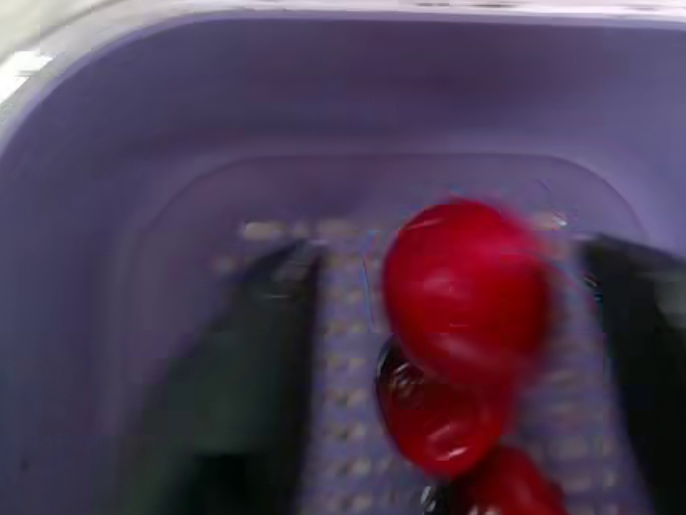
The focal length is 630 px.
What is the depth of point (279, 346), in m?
0.071
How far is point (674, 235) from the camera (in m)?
0.149
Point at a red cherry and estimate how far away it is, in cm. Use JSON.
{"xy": [467, 288], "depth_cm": 9.0}
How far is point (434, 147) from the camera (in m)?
0.147
